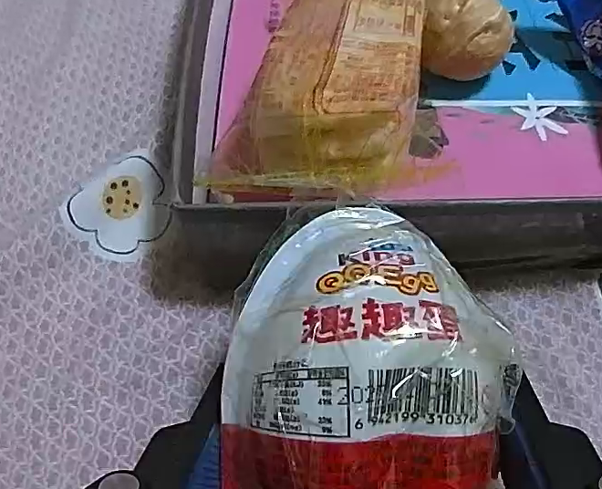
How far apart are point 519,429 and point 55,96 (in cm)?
17.2

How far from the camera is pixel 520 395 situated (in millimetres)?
96

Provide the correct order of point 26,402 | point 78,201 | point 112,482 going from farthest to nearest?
point 78,201 > point 26,402 > point 112,482

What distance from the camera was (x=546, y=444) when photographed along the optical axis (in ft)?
0.275

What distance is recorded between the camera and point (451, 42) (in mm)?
162

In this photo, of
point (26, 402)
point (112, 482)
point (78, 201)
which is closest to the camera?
point (112, 482)

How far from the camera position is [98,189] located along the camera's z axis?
0.514 ft

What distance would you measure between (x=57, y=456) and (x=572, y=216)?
13.6 cm

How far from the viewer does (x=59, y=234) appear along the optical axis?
14.8cm

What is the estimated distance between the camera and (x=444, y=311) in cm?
8.9

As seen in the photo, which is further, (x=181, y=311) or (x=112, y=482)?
(x=181, y=311)

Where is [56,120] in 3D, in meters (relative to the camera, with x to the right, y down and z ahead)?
(-0.081, -0.039, 0.170)

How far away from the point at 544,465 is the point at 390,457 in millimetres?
25

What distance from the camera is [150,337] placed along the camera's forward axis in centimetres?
13.4

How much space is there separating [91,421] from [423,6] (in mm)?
145

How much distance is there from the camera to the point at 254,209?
120mm

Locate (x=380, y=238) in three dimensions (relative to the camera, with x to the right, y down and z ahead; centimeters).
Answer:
(1.4, -0.1, 9.8)

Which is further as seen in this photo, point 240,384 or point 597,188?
point 597,188

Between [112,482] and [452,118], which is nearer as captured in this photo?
[112,482]

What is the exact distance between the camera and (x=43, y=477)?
0.114 meters

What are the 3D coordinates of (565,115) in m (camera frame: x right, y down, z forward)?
(0.088, -0.044, 0.171)

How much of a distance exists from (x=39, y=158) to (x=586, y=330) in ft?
0.552

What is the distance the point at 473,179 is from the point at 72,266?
11.6 cm
